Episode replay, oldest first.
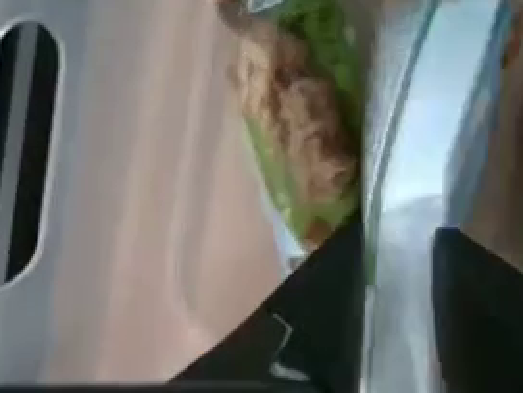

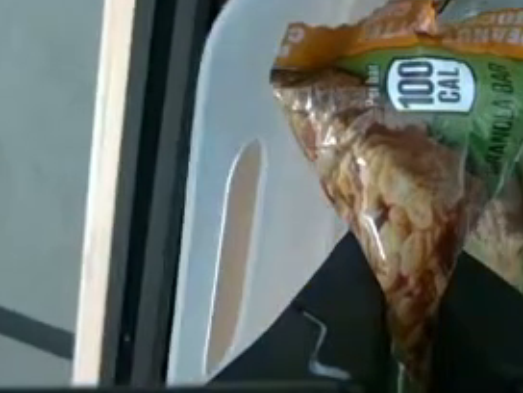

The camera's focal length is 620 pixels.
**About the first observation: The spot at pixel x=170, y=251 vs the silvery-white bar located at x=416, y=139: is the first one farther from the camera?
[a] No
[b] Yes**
b

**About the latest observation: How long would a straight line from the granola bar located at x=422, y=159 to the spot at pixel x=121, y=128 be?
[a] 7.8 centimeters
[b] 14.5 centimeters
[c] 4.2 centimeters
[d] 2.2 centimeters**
b

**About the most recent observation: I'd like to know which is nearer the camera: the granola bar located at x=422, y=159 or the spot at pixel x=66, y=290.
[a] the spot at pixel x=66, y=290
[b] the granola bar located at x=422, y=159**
b

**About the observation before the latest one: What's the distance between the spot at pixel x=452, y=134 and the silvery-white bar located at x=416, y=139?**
0.7 centimeters

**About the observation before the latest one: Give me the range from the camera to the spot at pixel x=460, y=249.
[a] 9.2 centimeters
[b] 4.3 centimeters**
a

